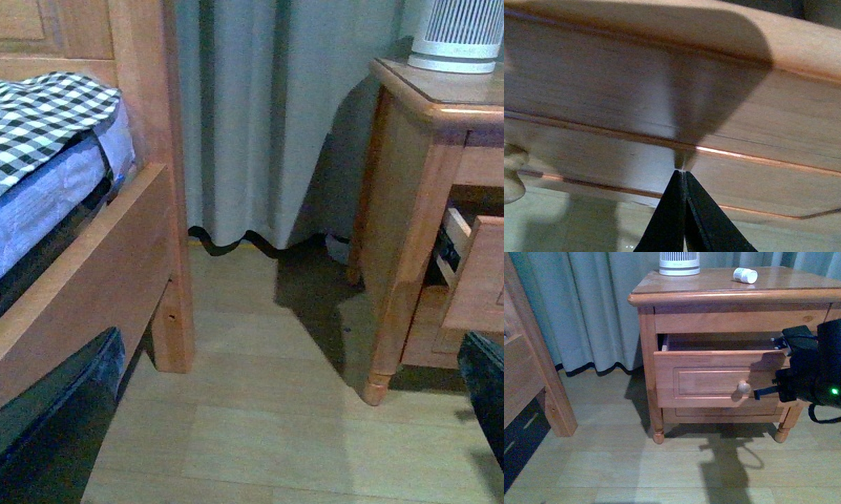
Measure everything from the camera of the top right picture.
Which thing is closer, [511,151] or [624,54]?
[624,54]

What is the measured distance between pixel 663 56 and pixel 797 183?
0.255 feet

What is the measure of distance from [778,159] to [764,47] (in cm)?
4.7

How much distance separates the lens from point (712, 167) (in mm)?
99

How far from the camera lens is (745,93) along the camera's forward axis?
0.06 metres

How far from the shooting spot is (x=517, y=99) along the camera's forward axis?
0.07 metres

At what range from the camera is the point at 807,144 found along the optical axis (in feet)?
0.25

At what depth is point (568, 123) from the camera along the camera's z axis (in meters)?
0.08

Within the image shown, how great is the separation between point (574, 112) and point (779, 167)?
0.07m

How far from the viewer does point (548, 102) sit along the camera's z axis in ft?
0.23

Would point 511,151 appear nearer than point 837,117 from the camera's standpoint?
No

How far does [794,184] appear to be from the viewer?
10.6 cm

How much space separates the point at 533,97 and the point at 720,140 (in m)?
0.05

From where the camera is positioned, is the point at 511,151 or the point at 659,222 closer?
the point at 659,222

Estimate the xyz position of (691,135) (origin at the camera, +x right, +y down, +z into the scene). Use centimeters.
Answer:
(0.6, 0.3, 8.3)

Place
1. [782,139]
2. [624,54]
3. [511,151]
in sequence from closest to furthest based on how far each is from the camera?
1. [624,54]
2. [782,139]
3. [511,151]

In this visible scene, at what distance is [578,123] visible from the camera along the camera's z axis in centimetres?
7.8

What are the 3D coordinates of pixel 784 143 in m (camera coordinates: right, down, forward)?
(0.031, 0.005, 0.078)

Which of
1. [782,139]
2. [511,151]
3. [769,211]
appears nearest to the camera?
[782,139]

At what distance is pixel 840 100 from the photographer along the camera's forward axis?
0.196ft

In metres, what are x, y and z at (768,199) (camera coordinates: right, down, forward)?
(0.045, 0.034, 0.131)

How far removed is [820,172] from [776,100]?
0.149ft
